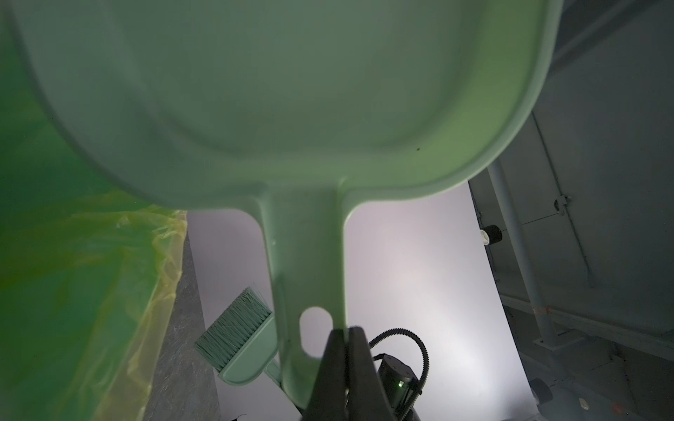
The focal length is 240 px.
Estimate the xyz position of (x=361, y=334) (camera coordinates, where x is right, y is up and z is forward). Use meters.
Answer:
(0.007, -0.042, 0.084)

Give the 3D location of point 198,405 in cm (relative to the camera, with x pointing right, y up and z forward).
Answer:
(-32.8, -42.8, 54.6)

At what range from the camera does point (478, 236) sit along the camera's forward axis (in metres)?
0.86

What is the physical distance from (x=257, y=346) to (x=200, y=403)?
31.7cm

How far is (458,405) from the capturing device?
777mm

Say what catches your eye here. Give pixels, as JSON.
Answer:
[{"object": "dustpan", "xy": [291, 109]}]

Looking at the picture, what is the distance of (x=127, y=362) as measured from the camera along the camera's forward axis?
100 mm

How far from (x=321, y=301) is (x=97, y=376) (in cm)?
9.3

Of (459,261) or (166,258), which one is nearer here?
(166,258)

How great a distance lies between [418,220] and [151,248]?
79.6 centimetres

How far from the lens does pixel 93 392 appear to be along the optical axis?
0.09m

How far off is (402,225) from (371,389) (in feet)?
2.61

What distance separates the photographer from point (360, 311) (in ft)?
2.57

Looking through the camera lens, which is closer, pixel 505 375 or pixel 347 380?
pixel 347 380

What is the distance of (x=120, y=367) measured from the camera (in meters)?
0.10

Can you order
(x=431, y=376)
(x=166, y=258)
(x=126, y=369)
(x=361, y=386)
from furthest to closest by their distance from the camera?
(x=431, y=376)
(x=166, y=258)
(x=126, y=369)
(x=361, y=386)

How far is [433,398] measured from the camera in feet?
2.54

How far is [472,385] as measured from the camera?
2.589 feet
